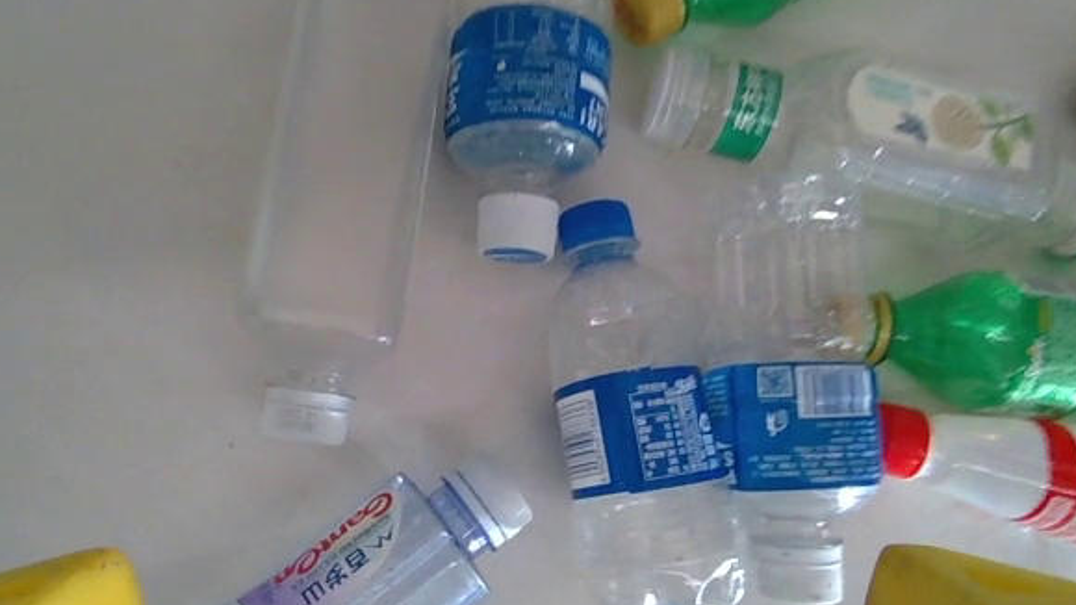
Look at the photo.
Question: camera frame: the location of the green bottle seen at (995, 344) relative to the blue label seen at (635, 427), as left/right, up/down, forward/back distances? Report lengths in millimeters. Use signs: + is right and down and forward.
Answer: [+153, -27, +38]

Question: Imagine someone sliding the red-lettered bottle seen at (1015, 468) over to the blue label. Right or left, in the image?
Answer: left

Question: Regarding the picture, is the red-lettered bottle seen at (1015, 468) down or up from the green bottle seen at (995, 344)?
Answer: down

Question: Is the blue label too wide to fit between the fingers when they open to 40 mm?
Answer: yes

